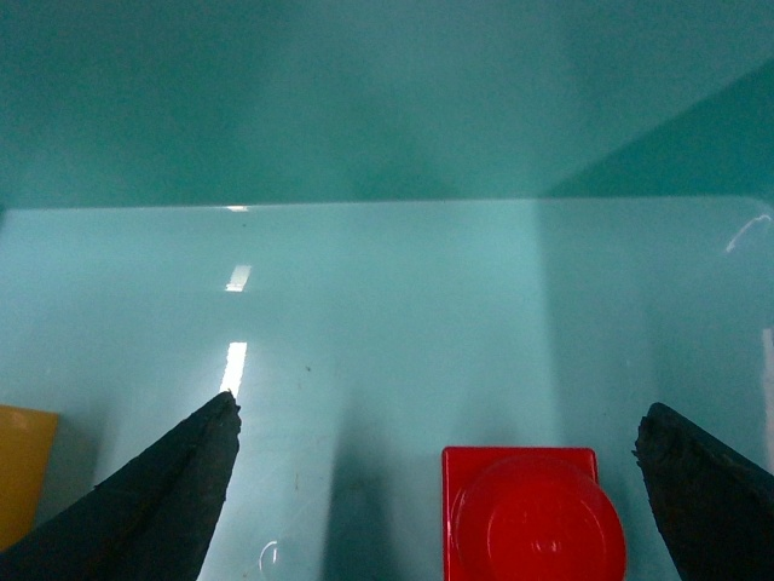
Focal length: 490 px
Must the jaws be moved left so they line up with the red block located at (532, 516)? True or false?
False.
